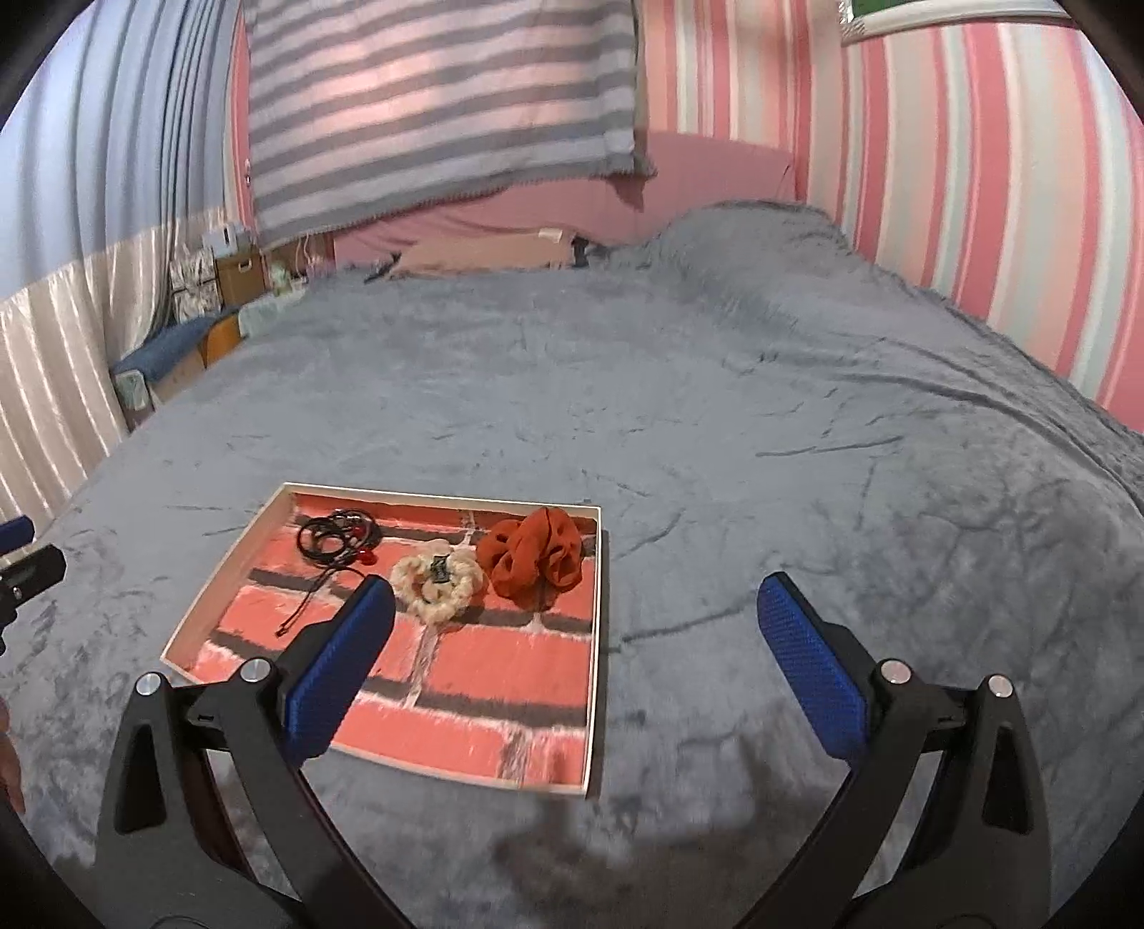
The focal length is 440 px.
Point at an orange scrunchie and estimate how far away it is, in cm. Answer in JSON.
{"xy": [518, 553], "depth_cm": 29.6}
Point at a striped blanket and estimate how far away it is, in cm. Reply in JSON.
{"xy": [383, 108], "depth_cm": 123.8}
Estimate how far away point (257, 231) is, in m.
1.49
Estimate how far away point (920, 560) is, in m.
0.29
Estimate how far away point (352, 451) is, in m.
0.50
